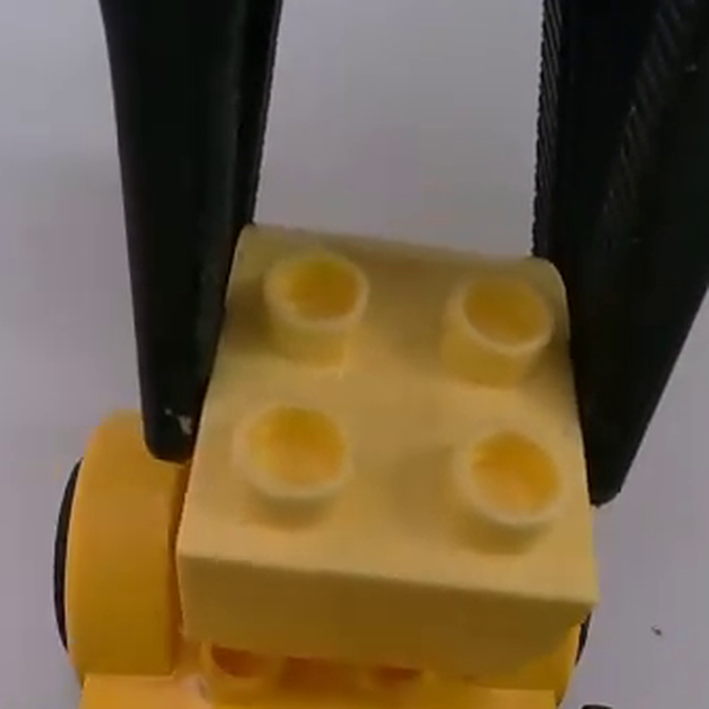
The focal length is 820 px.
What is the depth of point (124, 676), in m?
0.090
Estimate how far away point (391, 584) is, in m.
0.065
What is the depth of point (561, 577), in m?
0.064
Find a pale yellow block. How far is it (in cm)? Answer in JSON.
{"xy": [391, 525], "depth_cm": 6.6}
